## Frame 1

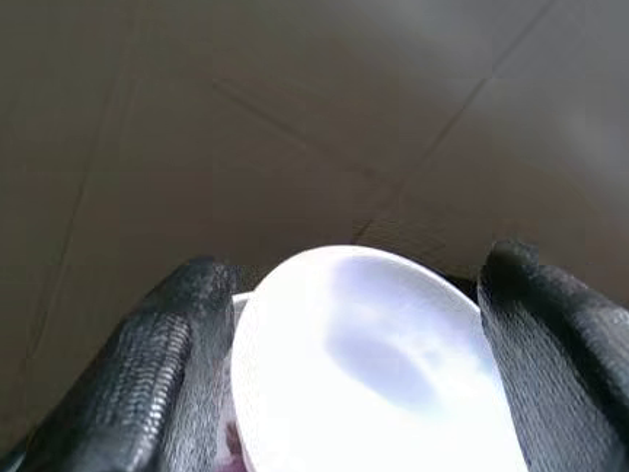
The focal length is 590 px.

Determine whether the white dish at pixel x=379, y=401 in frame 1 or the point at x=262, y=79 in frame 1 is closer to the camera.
the white dish at pixel x=379, y=401 in frame 1

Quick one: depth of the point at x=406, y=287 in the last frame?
approx. 293 mm

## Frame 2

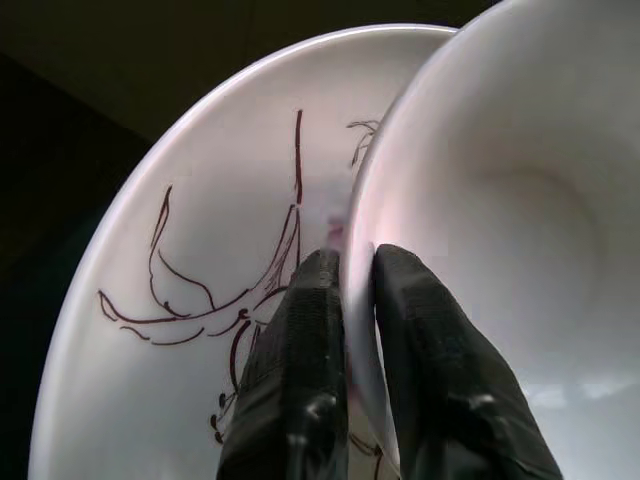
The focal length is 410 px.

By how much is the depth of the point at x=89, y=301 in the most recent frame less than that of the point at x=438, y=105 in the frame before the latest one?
240 mm

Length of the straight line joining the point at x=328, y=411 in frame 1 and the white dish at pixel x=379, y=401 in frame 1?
approx. 29 mm

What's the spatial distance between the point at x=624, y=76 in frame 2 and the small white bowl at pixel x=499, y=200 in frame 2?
approx. 44 mm

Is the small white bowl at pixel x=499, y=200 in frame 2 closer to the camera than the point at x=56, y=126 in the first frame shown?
yep

